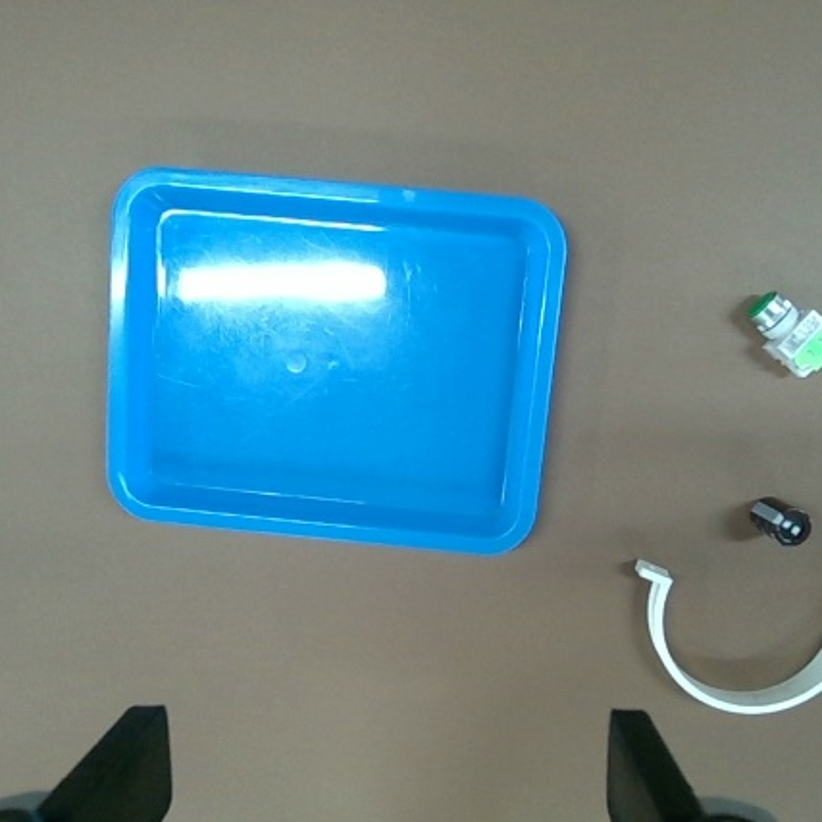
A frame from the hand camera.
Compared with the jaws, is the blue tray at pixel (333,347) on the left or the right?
I'm going with left.
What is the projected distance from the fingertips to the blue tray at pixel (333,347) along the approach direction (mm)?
427 mm.
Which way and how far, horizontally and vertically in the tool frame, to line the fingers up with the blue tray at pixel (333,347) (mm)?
It's 69 mm to the left and 120 mm up.
